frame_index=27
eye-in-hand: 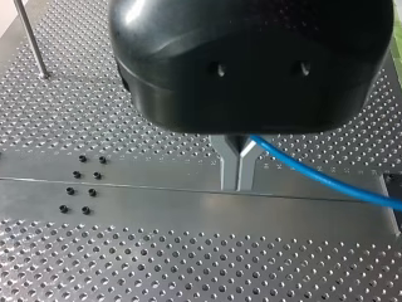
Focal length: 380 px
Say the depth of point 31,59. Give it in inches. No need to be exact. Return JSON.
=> {"value_in": 29}
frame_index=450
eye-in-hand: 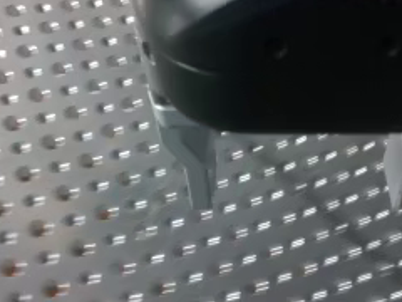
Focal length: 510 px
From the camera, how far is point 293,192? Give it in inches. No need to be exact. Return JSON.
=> {"value_in": 11}
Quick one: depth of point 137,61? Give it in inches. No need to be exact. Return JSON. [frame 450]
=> {"value_in": 12}
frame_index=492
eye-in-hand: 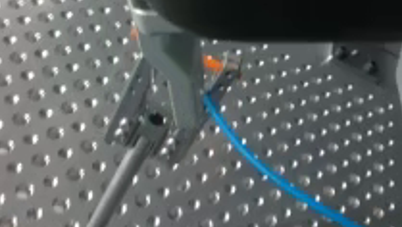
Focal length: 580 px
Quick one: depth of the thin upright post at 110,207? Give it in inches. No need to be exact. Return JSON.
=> {"value_in": 11}
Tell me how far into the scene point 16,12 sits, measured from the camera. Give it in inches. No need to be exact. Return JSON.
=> {"value_in": 15}
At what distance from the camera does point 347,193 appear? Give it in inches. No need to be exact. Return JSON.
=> {"value_in": 16}
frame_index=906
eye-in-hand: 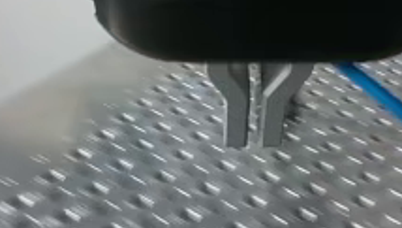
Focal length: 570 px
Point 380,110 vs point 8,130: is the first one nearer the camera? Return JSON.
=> {"value": false}
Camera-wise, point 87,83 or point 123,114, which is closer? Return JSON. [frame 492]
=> {"value": "point 123,114"}
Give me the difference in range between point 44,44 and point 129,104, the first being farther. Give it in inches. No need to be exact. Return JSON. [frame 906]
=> {"value_in": 48}
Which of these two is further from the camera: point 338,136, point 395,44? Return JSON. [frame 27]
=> {"value": "point 395,44"}
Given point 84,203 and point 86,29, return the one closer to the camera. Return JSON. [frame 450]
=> {"value": "point 84,203"}
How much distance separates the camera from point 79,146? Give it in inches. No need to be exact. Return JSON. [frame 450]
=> {"value_in": 10}
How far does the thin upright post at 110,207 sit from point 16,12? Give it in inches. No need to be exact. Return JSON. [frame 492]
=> {"value_in": 7}
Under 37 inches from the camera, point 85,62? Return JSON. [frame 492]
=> {"value": true}
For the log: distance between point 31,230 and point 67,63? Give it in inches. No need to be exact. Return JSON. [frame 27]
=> {"value_in": 14}
